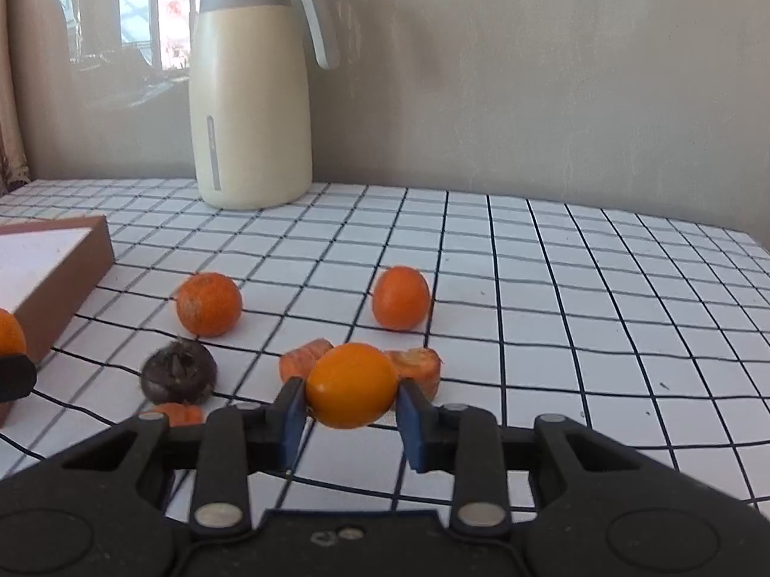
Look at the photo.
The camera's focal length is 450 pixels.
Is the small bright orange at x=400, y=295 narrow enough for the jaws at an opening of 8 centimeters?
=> Yes
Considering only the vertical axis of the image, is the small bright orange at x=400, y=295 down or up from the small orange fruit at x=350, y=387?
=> Up
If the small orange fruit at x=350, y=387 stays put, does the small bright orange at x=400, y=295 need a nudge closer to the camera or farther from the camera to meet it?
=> Closer
